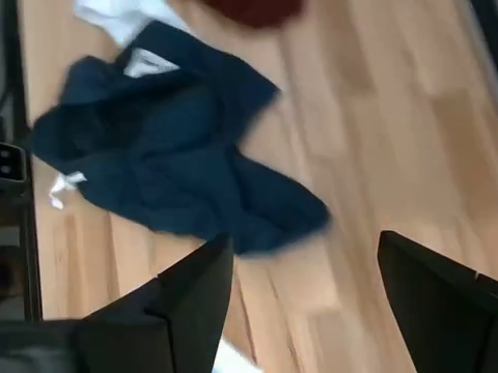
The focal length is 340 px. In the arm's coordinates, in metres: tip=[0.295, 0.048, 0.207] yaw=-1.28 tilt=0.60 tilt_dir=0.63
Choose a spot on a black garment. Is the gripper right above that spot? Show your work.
Black garment: pixel (170, 155)
Where the gripper would land: (341, 253)
Gap right in the image ≈ -0.148 m
Gap up in the image ≈ 0.088 m
Image right, in the arm's axes = (cos(yaw), sin(yaw)) = (cos(-1.28), sin(-1.28)) = (0.287, -0.958)
Image up, in the arm's axes = (-sin(yaw), cos(yaw)) = (0.958, 0.287)
Move = gap right * image right + gap up * image up = -0.148 * (0.287, -0.958) + 0.088 * (0.958, 0.287) = (0.042, 0.167) m
Goal = tip + move = (0.295, 0.048) + (0.042, 0.167) = (0.337, 0.215) m
Length of the move = sqrt(0.042^2 + 0.167^2) = 0.172 m
Lined up (within 0.02 m)? 0.172 >= 0.02, so no
